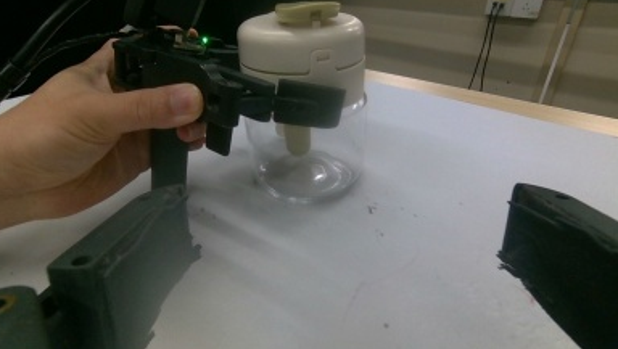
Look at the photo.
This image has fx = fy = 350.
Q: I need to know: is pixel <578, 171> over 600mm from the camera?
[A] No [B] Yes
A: A
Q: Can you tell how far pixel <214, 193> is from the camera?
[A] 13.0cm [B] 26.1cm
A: B
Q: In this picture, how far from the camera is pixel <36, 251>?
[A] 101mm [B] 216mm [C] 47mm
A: B
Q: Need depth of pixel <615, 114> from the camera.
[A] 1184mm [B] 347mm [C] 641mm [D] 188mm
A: A
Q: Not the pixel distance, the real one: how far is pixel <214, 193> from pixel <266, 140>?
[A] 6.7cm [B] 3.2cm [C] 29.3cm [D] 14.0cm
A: A
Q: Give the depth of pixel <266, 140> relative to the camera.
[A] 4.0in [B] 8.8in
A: B
